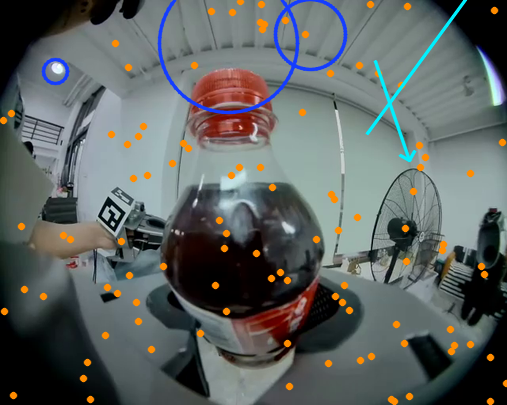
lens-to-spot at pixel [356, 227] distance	109.6 centimetres
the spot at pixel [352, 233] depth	110.1 centimetres
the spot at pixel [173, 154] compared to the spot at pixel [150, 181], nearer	The spot at pixel [150, 181]
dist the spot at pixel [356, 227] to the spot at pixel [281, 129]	134.7 centimetres
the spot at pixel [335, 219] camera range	109.2 centimetres
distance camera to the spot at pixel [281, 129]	104.1 centimetres
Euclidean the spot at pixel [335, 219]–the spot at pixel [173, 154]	171.1 centimetres
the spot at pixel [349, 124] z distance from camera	102.5 centimetres
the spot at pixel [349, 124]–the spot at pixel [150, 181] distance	211.5 centimetres
